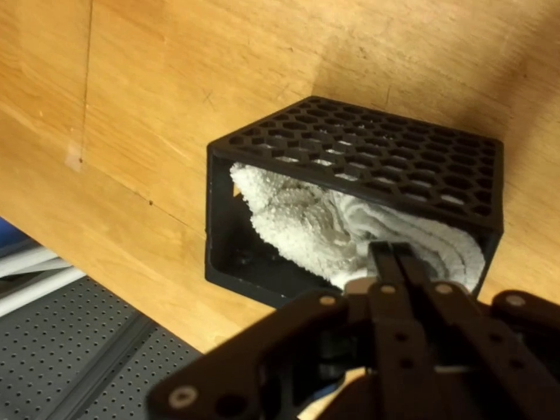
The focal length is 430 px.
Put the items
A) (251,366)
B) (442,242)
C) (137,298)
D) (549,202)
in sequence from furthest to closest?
1. (137,298)
2. (549,202)
3. (442,242)
4. (251,366)

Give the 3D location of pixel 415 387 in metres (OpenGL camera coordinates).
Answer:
(0.025, -0.033, -0.078)

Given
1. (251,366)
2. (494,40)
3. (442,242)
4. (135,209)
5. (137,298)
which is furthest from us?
(137,298)

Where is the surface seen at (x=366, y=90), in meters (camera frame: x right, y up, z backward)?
(0.060, 0.083, -0.295)

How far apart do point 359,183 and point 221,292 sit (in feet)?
0.946

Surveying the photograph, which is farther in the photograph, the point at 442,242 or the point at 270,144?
the point at 270,144

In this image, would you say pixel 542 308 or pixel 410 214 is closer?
pixel 542 308

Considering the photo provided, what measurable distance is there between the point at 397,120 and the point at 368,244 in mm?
130

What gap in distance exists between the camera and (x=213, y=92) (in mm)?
351

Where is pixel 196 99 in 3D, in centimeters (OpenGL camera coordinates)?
(-6.8, 9.1, -36.2)

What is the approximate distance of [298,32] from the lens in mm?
300

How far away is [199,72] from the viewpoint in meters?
0.349

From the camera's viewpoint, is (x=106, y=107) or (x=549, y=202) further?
(x=106, y=107)

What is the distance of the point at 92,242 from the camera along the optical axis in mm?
504

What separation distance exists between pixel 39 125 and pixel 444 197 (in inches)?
16.73

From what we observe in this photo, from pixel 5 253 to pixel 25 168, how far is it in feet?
3.105

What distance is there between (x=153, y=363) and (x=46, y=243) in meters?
0.690

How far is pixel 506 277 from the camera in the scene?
0.304m

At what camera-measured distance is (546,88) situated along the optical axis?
0.809 ft

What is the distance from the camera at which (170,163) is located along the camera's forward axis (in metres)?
0.403

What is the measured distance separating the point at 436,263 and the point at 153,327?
1.108 meters

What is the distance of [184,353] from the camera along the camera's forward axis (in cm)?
119.4

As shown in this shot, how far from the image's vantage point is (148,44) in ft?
1.182
